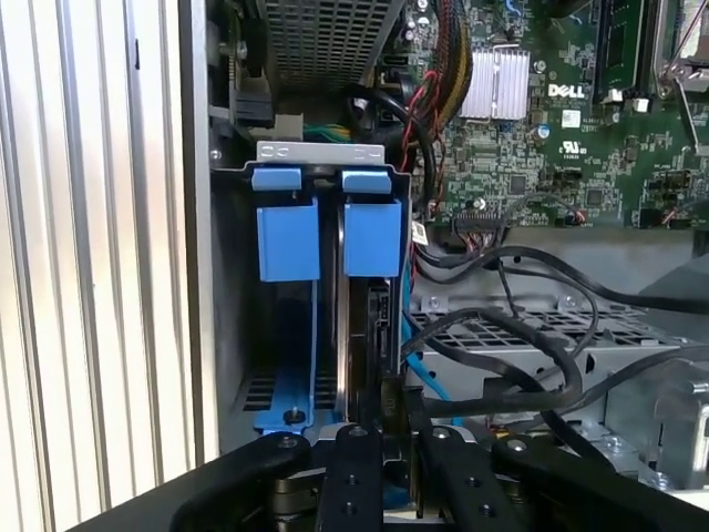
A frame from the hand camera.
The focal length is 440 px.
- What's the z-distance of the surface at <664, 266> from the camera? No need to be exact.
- 34 cm.
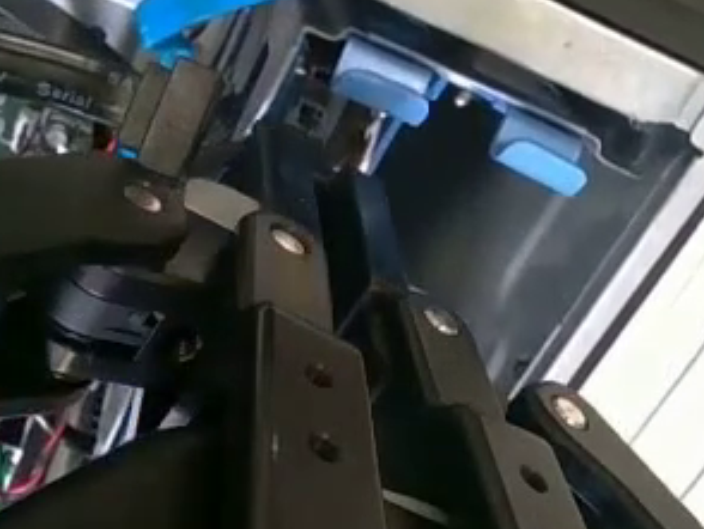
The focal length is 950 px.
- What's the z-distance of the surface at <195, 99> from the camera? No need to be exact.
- 12 cm.
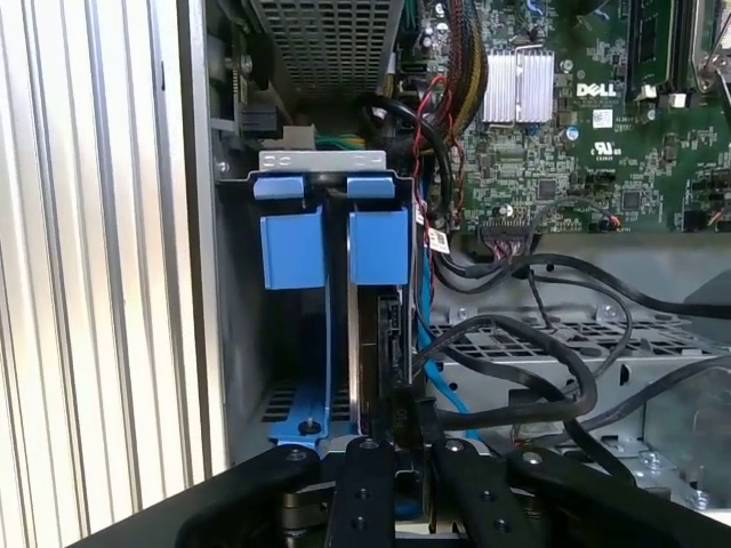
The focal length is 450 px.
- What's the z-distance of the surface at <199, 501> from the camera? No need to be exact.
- 9 cm.
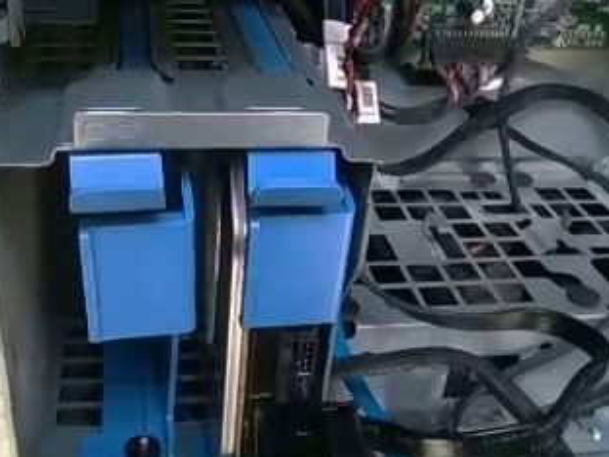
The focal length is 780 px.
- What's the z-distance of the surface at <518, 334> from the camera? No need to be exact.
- 26 cm.
